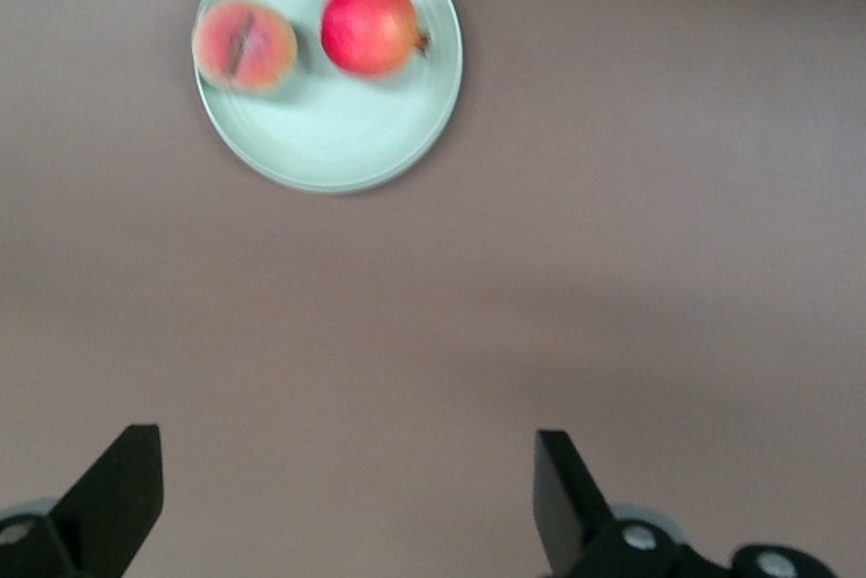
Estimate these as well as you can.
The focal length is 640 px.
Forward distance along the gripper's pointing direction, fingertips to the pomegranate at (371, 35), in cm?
33.2 centimeters

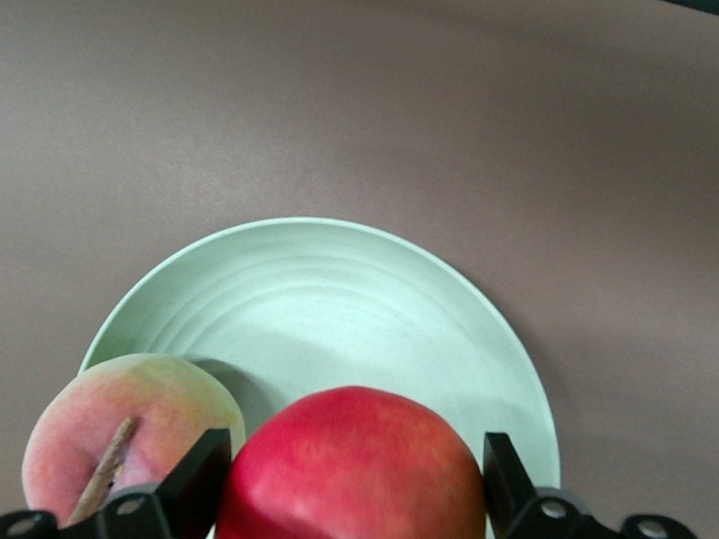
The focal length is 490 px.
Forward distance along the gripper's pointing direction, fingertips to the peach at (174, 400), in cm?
2.9 centimeters

